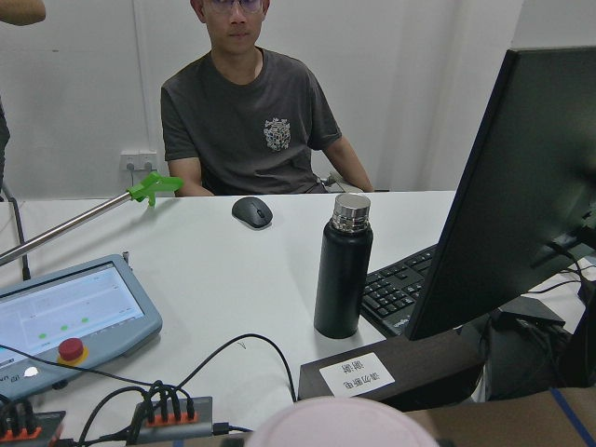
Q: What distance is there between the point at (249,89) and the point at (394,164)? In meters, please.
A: About 1.35 m.
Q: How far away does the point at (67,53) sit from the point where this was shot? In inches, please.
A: About 75 in.
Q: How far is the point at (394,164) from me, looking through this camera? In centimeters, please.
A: About 236 cm.
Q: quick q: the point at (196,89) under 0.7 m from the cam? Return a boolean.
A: False
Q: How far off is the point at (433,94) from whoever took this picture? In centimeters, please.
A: About 202 cm.
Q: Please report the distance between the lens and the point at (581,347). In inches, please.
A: About 23 in.
